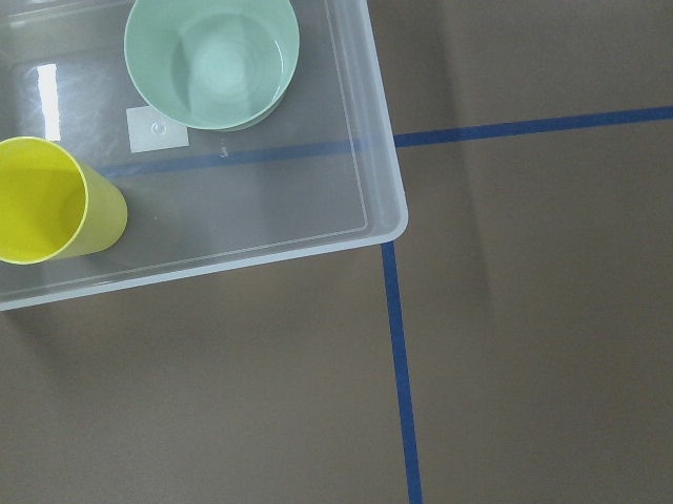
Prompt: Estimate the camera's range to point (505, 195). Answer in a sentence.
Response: It's about 37.3 cm away.

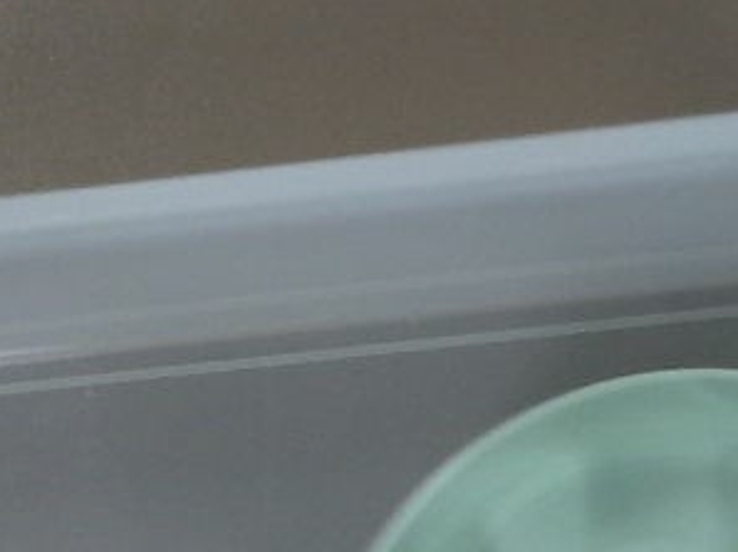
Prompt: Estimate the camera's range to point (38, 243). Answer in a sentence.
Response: It's about 15.3 cm away.

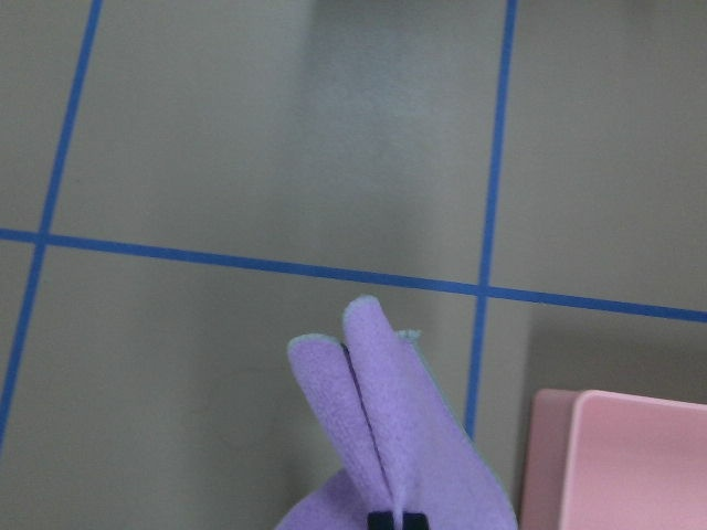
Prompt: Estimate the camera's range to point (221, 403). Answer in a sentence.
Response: It's about 44.3 cm away.

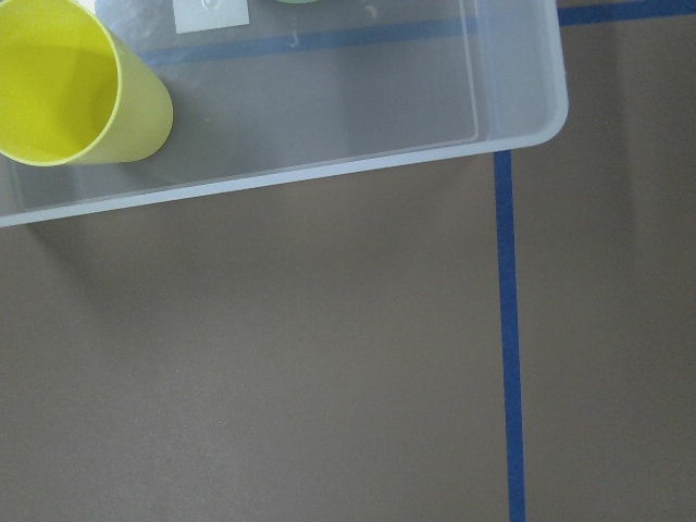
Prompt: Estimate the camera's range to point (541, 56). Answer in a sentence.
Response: It's about 20.5 cm away.

